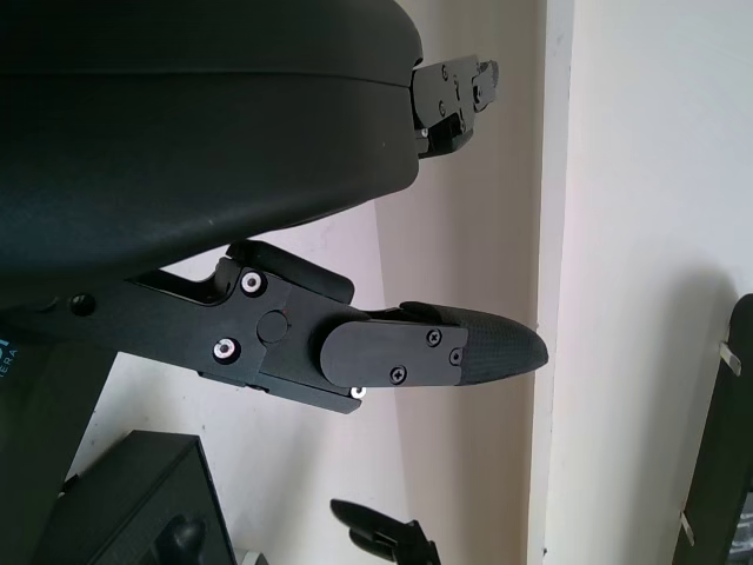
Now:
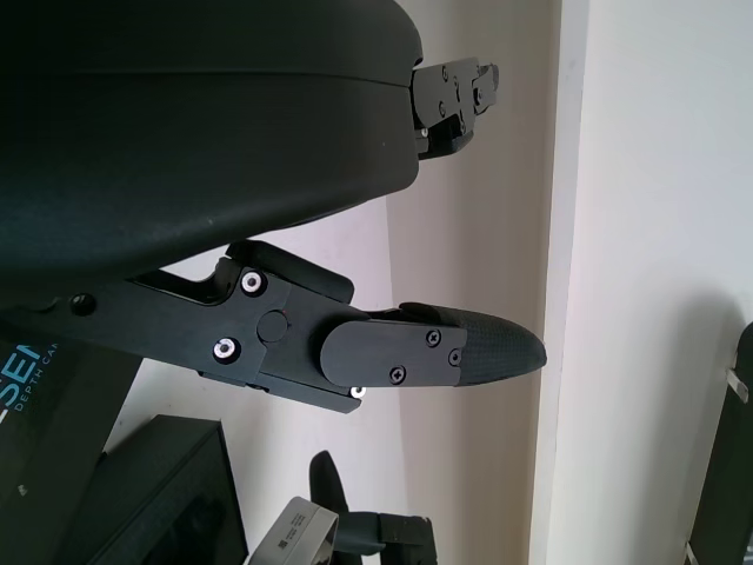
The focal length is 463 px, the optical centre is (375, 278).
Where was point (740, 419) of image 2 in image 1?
[733, 391]
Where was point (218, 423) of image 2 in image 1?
[196, 437]
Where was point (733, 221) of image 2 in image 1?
[725, 195]
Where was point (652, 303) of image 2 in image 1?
[645, 280]
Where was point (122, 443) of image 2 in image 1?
[96, 463]
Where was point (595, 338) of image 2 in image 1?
[589, 317]
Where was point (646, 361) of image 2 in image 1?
[640, 339]
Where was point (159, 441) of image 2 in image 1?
[134, 460]
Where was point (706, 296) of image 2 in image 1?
[699, 271]
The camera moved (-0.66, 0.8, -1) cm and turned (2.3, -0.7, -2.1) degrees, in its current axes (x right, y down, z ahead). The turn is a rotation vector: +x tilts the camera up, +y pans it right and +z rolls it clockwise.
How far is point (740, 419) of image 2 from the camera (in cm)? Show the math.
Match in image 1: (733, 391)
Lens distortion: small
With the camera's turn undone = (733, 391) rotated by (-2.3, 0.7, 2.1) degrees = (741, 426)
Shift in y = 426 - 419 = 7 px, too small to triangulate
Depth by eye ≈ 64.3 cm
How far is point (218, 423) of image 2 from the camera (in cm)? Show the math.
Match in image 1: (196, 437)
Lens distortion: small
With the camera's turn undone = (196, 437) rotated by (-2.3, 0.7, 2.1) degrees = (194, 451)
Shift in y = 451 - 423 = 28 px
Pixels from centre = 451 - 278 = 173 px
Depth = (focal length · move down - pixels from centre · move ahead) / shift = (463 · 0.8 - 173 · (-1)) / 28 = (370.4 - (-173)) / 28 = 543.4 / 28 = 19.4 cm
